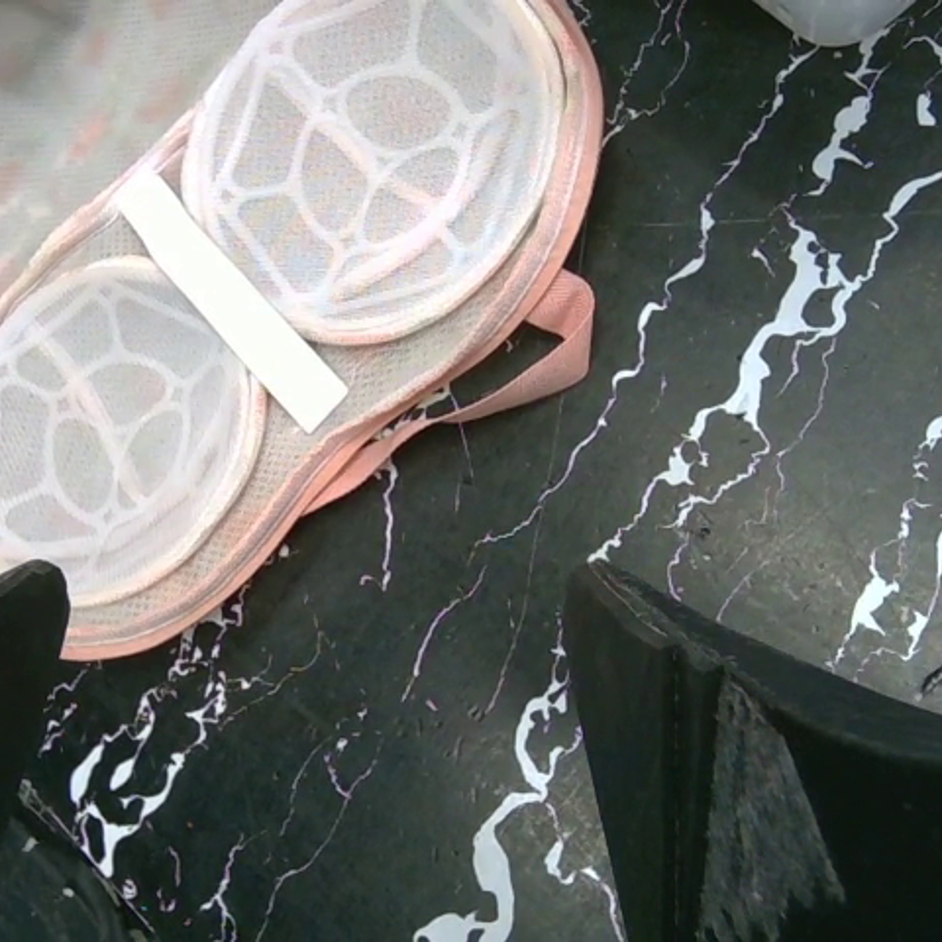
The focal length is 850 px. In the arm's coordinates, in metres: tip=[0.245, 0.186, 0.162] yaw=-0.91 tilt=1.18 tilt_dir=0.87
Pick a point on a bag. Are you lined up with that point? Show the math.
Bag: pixel (193, 413)
Going straight down, the gripper lands at: (519, 632)
Offset right in the picture ~ -0.124 m
Offset up in the picture ~ 0.090 m
Picture right, in the arm's axes = (cos(yaw), sin(yaw)) = (cos(-0.91), sin(-0.91)) = (0.614, -0.790)
Picture up, in the arm's axes = (-sin(yaw), cos(yaw)) = (0.790, 0.614)
Move = offset right * picture right + offset up * picture up = -0.124 * (0.614, -0.790) + 0.090 * (0.790, 0.614) = (-0.005, 0.153) m
Target = tip + move = (0.245, 0.186) + (-0.005, 0.153) = (0.240, 0.339) m
Length of the move = sqrt((-0.005)**2 + 0.153**2) = 0.153 m
Lined up (within 0.02 m)? 0.153 >= 0.02, so no
